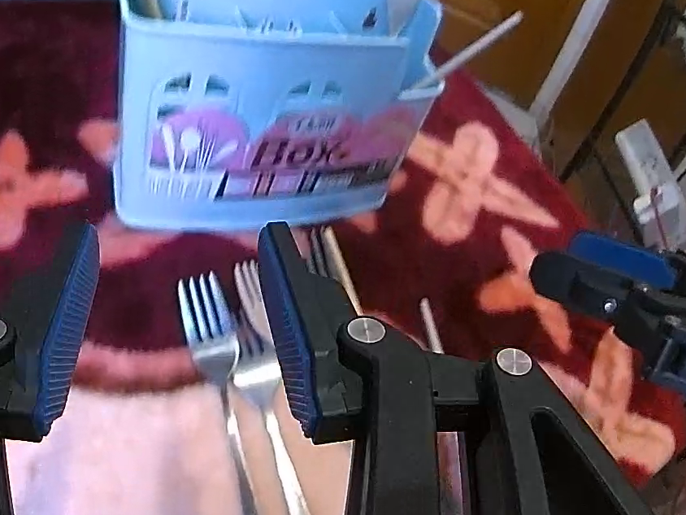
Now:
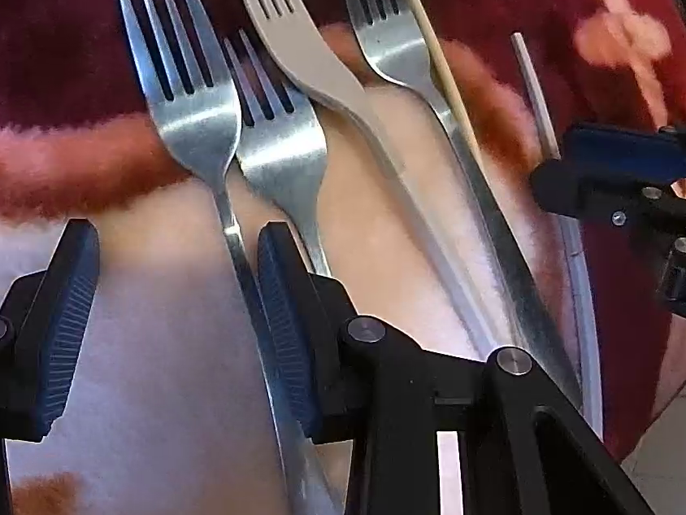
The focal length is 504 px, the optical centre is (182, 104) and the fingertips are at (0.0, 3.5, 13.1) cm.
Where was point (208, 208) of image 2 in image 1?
[216, 401]
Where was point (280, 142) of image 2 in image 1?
[257, 369]
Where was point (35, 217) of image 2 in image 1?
[119, 395]
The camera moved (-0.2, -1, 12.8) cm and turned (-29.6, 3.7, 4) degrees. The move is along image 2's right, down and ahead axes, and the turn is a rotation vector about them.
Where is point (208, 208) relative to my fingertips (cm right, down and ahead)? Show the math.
Match in image 1: (216, 401)
Lens distortion: too large to triangulate
Depth ≈ 12.8 cm
Right of the camera = (x − centre x) × depth ÷ focal length = (208 − 182) × 12.8 ÷ 504 = 0.7 cm
Down from the camera = (y − centre y) × depth ÷ focal length = (208 − 104) × 12.8 ÷ 504 = 2.6 cm
Offset = (right, down, depth) − fingertips = (0.7, 2.6, 12.8) − (0.0, 3.5, 13.1) = (0.7, -0.9, -0.3) cm
Is that point where the fingertips would close? yes
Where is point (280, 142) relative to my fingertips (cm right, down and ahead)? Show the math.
Match in image 1: (257, 369)
Lens distortion: too large to triangulate
Depth ≈ 13.3 cm
Right of the camera = (x − centre x) × depth ÷ focal length = (280 − 182) × 13.3 ÷ 504 = 2.6 cm
Down from the camera = (y − centre y) × depth ÷ focal length = (142 − 104) × 13.3 ÷ 504 = 1.0 cm
Offset = (right, down, depth) − fingertips = (2.6, 1.0, 13.3) − (0.0, 3.5, 13.1) = (2.6, -2.5, 0.2) cm
Is that point where the fingertips would close? no
